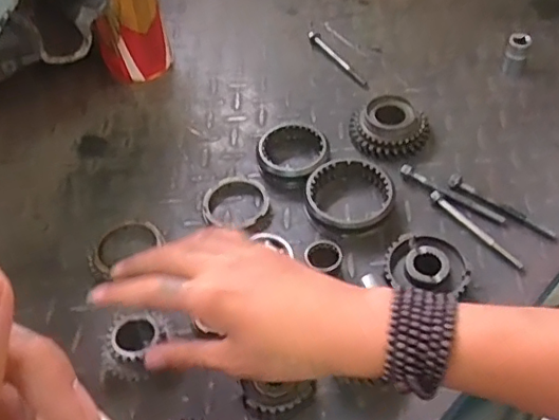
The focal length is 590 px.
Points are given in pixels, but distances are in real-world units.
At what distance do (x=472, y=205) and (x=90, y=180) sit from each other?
36.6 cm

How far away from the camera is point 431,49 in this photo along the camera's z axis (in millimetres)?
697

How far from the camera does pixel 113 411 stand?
43.6 centimetres

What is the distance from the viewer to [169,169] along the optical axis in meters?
0.596

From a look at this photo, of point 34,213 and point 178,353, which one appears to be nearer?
point 178,353

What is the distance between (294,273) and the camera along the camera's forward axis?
381 mm

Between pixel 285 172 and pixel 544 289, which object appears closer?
pixel 544 289

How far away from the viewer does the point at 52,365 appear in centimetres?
16.3

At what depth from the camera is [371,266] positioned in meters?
0.507

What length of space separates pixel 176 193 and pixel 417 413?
298 millimetres

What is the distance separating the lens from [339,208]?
55.5 cm

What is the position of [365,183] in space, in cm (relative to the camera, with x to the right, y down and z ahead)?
(8.1, -2.5, 56.1)

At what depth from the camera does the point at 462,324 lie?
35.2cm

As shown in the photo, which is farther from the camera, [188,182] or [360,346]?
[188,182]

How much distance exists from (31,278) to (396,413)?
32.5 centimetres

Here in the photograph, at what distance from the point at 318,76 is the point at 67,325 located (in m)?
0.379

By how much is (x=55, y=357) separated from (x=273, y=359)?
21.6cm

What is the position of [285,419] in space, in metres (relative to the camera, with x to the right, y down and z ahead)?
(0.005, 0.151, 0.428)

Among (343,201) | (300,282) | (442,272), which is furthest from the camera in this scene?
(343,201)

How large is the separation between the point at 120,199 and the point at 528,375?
38.7 cm

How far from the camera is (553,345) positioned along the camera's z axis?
33.7cm

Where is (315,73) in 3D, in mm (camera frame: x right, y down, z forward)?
(42, -157, 686)

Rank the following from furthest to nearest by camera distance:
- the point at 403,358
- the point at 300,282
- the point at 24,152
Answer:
1. the point at 24,152
2. the point at 300,282
3. the point at 403,358
